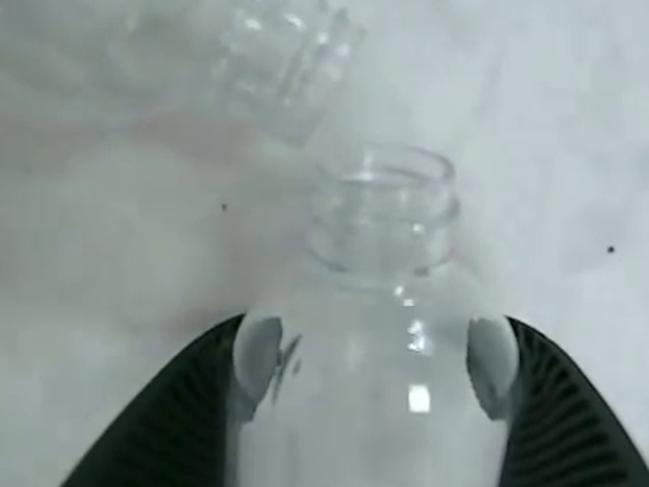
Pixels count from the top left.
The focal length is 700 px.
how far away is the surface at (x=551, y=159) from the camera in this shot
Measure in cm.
11.8 centimeters.
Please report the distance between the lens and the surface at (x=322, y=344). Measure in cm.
13.0 centimeters.
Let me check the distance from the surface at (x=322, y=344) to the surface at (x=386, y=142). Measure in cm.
3.9 centimeters.
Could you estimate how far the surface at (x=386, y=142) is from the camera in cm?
11.9 centimeters.
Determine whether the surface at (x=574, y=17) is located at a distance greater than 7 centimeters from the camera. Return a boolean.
True
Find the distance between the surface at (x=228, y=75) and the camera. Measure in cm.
11.7 centimeters.
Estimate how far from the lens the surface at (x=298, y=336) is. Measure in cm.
13.0 centimeters.
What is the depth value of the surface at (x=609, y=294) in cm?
12.5 centimeters.
